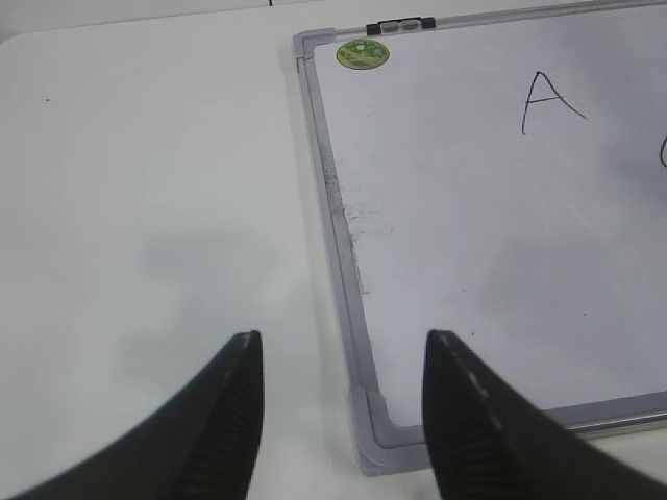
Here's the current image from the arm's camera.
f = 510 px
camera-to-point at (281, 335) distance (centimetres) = 35.7
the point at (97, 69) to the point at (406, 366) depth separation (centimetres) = 23.3
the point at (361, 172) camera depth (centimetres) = 43.9
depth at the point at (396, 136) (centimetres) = 46.2
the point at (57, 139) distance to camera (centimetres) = 49.9
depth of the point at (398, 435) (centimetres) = 30.4
